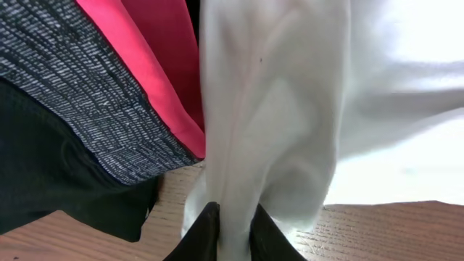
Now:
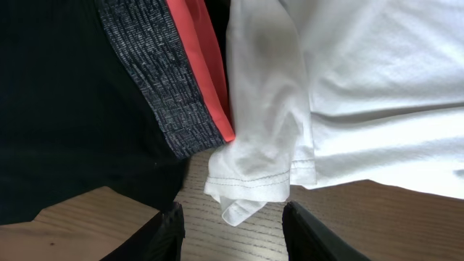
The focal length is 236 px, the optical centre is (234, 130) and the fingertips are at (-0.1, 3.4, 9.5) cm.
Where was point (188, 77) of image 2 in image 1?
[107, 62]
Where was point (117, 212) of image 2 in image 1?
[83, 227]
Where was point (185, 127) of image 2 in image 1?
[127, 146]
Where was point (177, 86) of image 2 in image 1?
[92, 79]
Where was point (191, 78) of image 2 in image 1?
[112, 64]
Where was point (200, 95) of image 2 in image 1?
[140, 92]
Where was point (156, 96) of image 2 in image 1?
[58, 98]
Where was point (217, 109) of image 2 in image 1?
[177, 114]
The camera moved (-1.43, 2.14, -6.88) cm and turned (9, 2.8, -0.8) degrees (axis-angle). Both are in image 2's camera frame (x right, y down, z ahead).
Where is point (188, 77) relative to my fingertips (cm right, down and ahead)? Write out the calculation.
Match in image 1: (107, 62)
Lens distortion: small
With the camera's turn undone = (107, 62) rotated by (-9, -2.8, 0.8) degrees = (97, 98)
Parallax in x = 97 − 188 = -91 px
Pixels from centre = 97 − 234 = -137 px
Depth = (focal length × move right − pixels from centre × move ahead) / parallax = (236 × (-1.43) − (-137) × (-6.88)) / (-91) = (-337.48 − 942.56) / (-91) = -1280.04 / (-91) = 14.1 cm
Right of the camera = (x − centre x) × depth / focal length = (188 − 234) × 14.1 / 236 = -2.7 cm
Down from the camera = (y − centre y) × depth / focal length = (77 − 130) × 14.1 / 236 = -3.2 cm
Offset = (right, down, depth) − fingertips = (-2.7, -3.2, 14.1) − (-0.1, 3.4, 9.5) = (-2.6, -6.6, 4.6) cm
Would closing now pinch that exact spot? no
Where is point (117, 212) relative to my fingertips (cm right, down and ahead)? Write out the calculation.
Match in image 1: (83, 227)
Lens distortion: small
With the camera's turn undone = (83, 227) rotated by (-9, -2.8, 0.8) degrees = (51, 276)
Parallax in x = 51 − 117 = -66 px
Pixels from centre = 51 − 234 = -183 px
Depth = (focal length × move right − pixels from centre × move ahead) / parallax = (236 × (-1.43) − (-183) × (-6.88)) / (-66) = (-337.48 − 1259.04) / (-66) = -1596.52 / (-66) = 24.2 cm
Right of the camera = (x − centre x) × depth / focal length = (117 − 234) × 24.2 / 236 = -12.0 cm
Down from the camera = (y − centre y) × depth / focal length = (212 − 130) × 24.2 / 236 = 8.4 cm
Offset = (right, down, depth) − fingertips = (-12.0, 8.4, 24.2) − (-0.1, 3.4, 9.5) = (-11.9, 5.0, 14.7) cm
Would closing now pinch that exact spot? no
